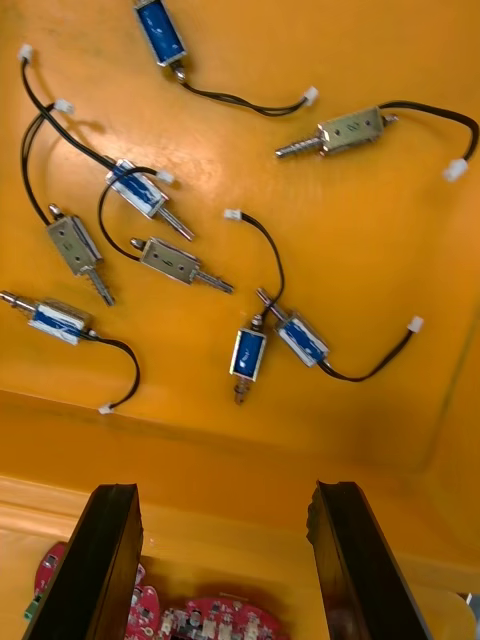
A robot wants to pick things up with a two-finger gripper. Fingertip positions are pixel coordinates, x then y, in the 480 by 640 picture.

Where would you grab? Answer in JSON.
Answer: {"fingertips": [[63, 278], [119, 248]]}

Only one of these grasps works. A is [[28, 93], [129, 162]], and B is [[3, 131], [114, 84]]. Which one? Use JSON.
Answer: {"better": "B", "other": "too_narrow"}

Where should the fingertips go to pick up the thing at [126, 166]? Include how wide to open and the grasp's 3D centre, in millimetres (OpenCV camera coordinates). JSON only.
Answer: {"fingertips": [[83, 182], [119, 135]], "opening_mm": 31, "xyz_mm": [-68, -80, 207]}

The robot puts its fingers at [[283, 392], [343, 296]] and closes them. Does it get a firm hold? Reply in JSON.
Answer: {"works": true}

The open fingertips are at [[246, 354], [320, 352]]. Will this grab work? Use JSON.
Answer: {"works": false, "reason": "too_narrow"}

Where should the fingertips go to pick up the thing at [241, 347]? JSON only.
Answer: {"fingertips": [[252, 405], [304, 272]]}

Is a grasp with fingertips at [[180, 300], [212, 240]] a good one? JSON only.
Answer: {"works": true}

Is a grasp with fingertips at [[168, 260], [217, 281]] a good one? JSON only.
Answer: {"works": false, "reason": "too_narrow"}

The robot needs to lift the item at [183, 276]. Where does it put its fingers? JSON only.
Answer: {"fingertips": [[177, 296], [205, 238]]}

